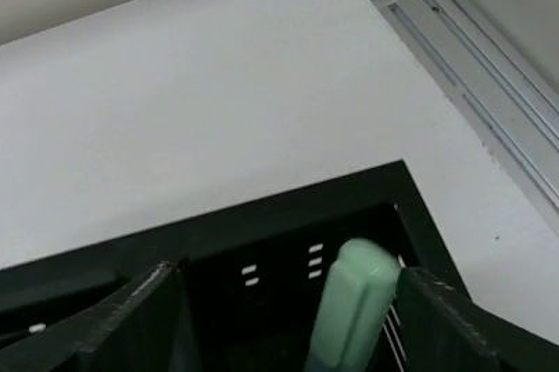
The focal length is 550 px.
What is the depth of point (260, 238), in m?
0.18
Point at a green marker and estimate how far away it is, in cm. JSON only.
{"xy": [362, 278], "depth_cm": 17.7}
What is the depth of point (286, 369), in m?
0.27
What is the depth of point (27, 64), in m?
0.39
